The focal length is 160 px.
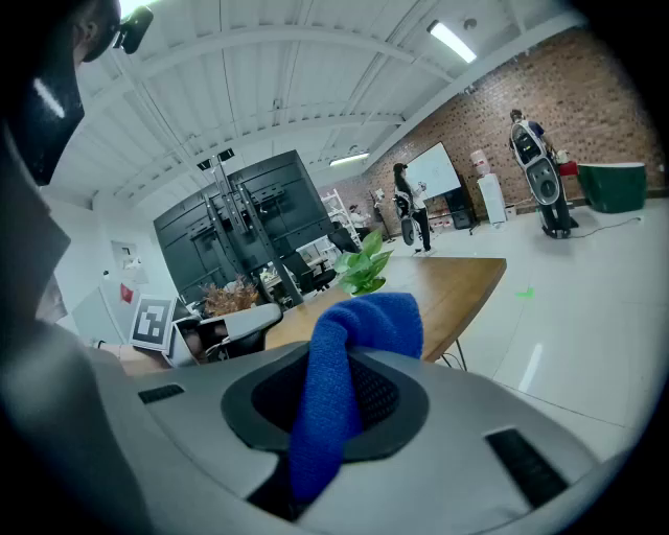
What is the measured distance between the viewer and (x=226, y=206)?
803 millimetres

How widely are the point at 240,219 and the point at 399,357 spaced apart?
3.294ft

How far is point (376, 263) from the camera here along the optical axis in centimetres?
36.3

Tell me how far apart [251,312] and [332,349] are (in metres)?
0.13

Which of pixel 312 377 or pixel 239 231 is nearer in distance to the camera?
pixel 312 377

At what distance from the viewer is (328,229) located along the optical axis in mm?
1045

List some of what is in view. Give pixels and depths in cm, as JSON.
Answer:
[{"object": "plant", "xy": [363, 270], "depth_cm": 36.1}, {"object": "cloth", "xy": [365, 318], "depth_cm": 10.6}]

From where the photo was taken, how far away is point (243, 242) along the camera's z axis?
0.89 m

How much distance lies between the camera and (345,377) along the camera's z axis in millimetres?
82

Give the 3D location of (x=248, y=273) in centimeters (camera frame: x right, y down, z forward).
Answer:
(-51.4, 4.5, 88.8)

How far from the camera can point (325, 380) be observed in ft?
0.26

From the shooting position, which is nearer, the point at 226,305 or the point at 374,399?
the point at 374,399

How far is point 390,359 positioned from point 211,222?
1.06 meters

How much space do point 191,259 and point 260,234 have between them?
535 millimetres

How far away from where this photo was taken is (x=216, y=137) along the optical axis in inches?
59.10

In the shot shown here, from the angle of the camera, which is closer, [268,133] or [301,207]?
[301,207]

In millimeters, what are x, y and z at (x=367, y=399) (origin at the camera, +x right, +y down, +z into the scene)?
(19, 75, 72)

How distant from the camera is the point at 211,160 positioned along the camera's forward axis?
746 mm
